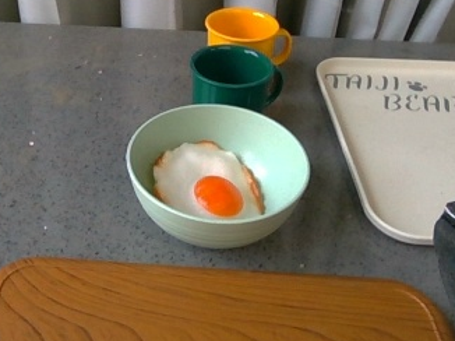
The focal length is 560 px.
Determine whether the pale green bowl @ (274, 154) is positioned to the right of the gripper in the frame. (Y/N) Y
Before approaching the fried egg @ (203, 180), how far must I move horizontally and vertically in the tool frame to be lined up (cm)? The in-plane displacement from the gripper axis to the fried egg @ (203, 180) amounts to 2.6 centimetres right and 19.3 centimetres down.
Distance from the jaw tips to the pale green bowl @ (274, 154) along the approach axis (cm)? Close to 27.8 centimetres.
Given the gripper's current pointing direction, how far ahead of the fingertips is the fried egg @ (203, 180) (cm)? 25.4 centimetres along the approach axis.
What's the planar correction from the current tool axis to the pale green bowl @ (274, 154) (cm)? Move the gripper 8.3 centimetres right and 18.6 centimetres down.
